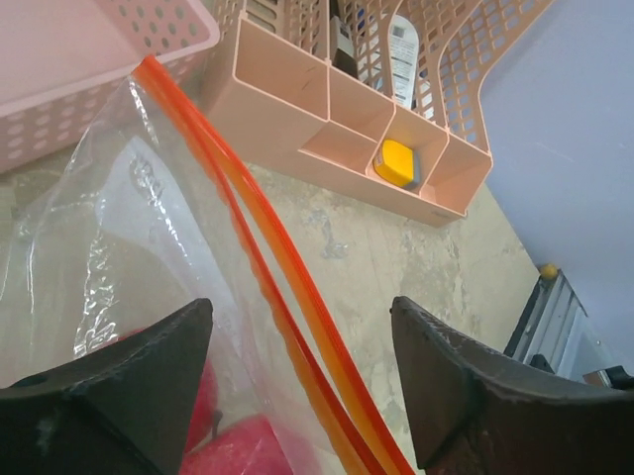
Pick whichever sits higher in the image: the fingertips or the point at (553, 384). The fingertips.
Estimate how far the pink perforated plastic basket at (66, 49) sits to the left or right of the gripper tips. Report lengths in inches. 7.3 inches left.
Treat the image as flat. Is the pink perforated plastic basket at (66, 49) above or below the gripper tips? Above.
